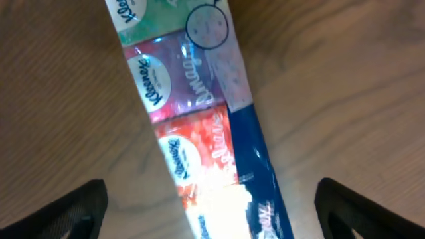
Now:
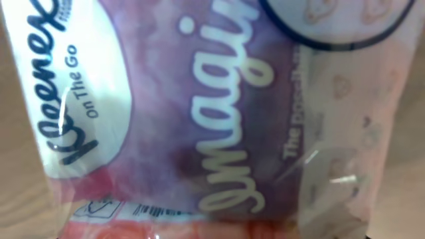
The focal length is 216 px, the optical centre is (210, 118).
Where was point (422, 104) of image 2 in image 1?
[251, 62]
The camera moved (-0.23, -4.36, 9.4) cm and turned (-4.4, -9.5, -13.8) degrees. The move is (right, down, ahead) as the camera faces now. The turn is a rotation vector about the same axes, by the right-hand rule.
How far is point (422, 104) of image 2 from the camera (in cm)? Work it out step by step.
Match in image 1: (251, 62)
Lens distortion: small
Without the rotation = (251, 62) rotated by (4.4, 9.5, 13.8) degrees = (306, 57)
Disparity in x = 306 - 422 = -116 px
Pixels from centre = 306 - 210 = 96 px
Depth = (focal length * move right - pixels from centre * move ahead) / disparity = (216 * (-0.23) - 96 * 9.4) / (-116) = (-49.68 - 902.4) / (-116) = -952.08 / (-116) = 8.2 cm
